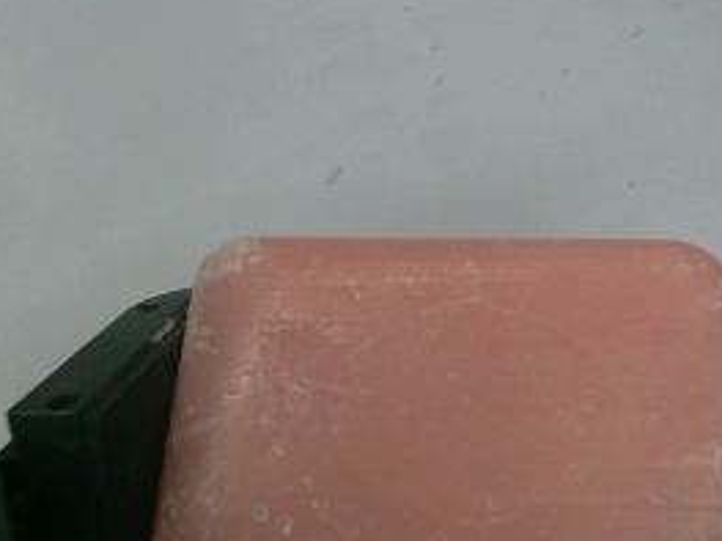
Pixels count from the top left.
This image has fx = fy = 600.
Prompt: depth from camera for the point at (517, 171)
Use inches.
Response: 4.9 in

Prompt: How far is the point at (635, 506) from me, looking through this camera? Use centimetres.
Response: 5.9 cm

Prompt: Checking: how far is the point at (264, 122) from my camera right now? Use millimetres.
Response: 130 mm

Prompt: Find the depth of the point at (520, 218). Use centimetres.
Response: 11.7 cm

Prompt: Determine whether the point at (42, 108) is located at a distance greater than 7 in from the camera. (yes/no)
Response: no

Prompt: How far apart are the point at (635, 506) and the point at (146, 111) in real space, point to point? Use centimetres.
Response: 12.0 cm

